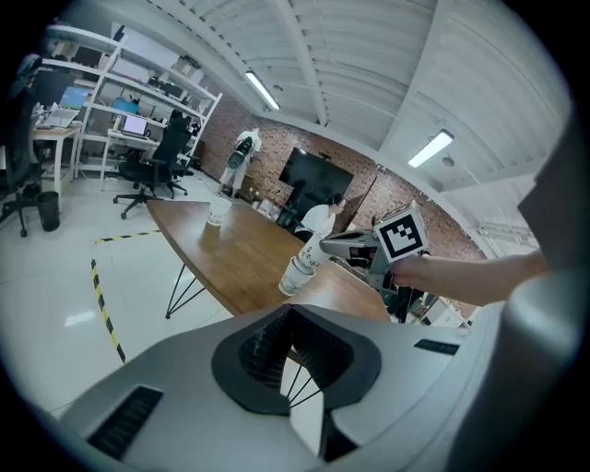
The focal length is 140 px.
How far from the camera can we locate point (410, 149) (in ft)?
6.64

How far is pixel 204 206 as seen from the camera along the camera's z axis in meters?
0.54

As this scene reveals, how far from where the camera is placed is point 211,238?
0.40 m

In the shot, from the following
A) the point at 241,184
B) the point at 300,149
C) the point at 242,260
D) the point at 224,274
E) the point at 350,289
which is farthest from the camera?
the point at 241,184

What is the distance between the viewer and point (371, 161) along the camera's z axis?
267.5cm

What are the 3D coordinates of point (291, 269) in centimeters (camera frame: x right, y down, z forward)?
(0.2, 9.3, 33.1)

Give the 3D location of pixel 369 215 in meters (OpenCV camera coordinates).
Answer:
(1.724, -0.358, 2.827)

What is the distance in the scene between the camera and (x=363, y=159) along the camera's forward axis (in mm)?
2725

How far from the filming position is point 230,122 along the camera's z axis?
364.7cm

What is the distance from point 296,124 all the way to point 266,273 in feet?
12.88

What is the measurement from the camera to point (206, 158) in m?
4.05

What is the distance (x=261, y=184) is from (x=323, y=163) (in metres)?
1.85

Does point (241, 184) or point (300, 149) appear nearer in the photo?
point (300, 149)

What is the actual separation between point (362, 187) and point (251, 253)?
310.7 centimetres

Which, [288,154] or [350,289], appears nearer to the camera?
[350,289]

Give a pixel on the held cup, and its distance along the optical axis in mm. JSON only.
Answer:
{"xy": [314, 247], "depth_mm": 312}

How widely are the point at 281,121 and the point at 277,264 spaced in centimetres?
409.4

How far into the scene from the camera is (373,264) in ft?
0.68
